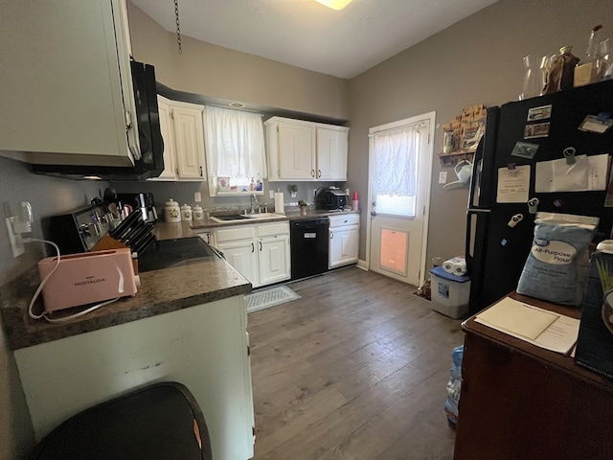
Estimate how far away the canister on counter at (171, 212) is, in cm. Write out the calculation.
Endpoints: (171, 198), (171, 222)
Actual span ≈ 27.8 cm
Span in pixels = 222 − 198 = 24 px
Focal length ≈ 250 px
Depth = focal length × actual span ÷ span in pixels = 250 × 27.8 ÷ 24 = 289.6 cm
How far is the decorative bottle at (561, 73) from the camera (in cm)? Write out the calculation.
Endpoints: (567, 46), (555, 92)
Actual span ≈ 26.5 cm
Span in pixels = √((567 − 555)² + (92 − 46)²) = 48 px
Depth = focal length × actual span ÷ span in pixels = 250 × 26.5 ÷ 48 = 138.0 cm
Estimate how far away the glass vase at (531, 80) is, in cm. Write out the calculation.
Endpoints: (533, 54), (529, 98)
Actual span ≈ 27.6 cm
Span in pixels = √((533 − 529)² + (98 − 54)²) = 44 px
Depth = focal length × actual span ÷ span in pixels = 250 × 27.6 ÷ 44 = 156.8 cm
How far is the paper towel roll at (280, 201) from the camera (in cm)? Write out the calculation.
Endpoints: (279, 191), (279, 213)
Actual span ≈ 32.0 cm
Span in pixels = 213 − 191 = 22 px
Depth = focal length × actual span ÷ span in pixels = 250 × 32.0 ÷ 22 = 363.6 cm
